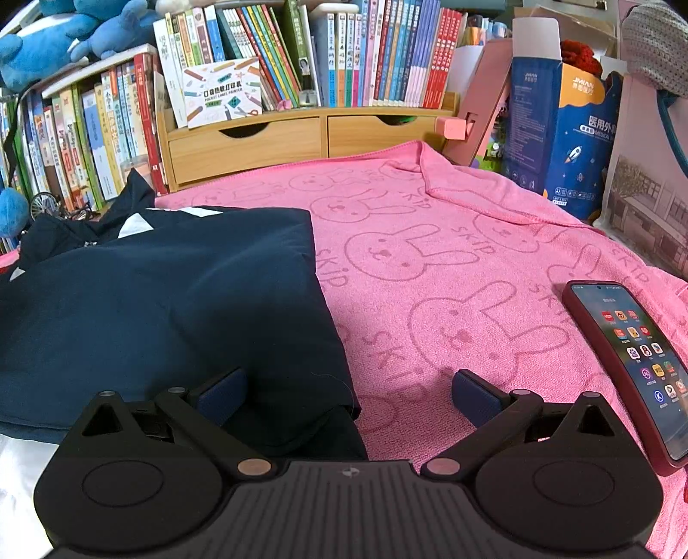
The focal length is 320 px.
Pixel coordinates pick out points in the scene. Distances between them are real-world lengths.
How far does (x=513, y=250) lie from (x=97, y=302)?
0.314 m

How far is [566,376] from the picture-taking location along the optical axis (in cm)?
15.0

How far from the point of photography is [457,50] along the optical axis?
0.425 m

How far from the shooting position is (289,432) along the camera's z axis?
10.9cm

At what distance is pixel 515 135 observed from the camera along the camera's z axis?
35.0cm

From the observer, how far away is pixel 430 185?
0.379m

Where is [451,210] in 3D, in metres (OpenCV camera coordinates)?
(0.107, -0.093, 0.324)

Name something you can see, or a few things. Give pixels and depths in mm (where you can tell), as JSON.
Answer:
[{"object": "pink rabbit-print towel", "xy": [451, 266], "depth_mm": 237}, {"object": "navy garment", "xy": [163, 301], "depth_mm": 152}, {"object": "phone", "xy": [636, 365]}]

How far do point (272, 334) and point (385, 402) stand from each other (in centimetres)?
6.0

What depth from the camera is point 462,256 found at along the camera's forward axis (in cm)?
24.9

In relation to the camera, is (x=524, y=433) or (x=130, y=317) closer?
(x=524, y=433)

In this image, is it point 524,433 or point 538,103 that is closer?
point 524,433

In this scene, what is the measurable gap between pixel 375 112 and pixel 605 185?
355 mm

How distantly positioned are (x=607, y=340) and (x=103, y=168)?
2.115 feet

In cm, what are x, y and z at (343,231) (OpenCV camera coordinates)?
(-0.6, -5.8, 28.0)

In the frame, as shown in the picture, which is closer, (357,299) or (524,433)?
(524,433)

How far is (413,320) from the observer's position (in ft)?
0.623

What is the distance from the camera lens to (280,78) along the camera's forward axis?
42.6cm
